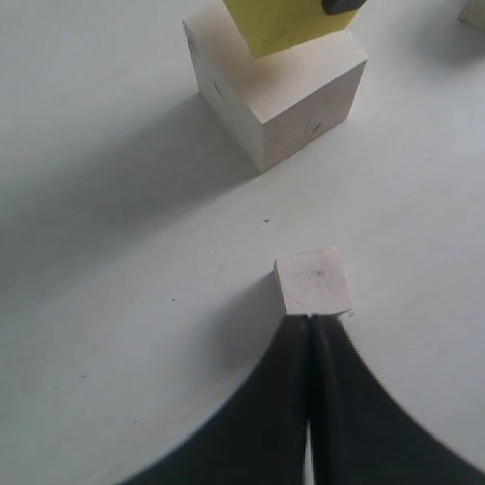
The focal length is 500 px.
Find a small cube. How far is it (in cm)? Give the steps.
Location: (313, 282)
Opposite edges: (280, 291), (344, 278)
Span in the image = sqrt((344 - 280)**2 + (291 - 278)**2) = 65 px
Physical span ~ 4.0 cm
Distance from the camera = focal length * physical span / span in the image = 500 * 4.0 / 65 = 30.8 cm
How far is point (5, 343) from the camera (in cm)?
30.9
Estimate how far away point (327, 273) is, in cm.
30.0
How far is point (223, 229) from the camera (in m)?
0.34
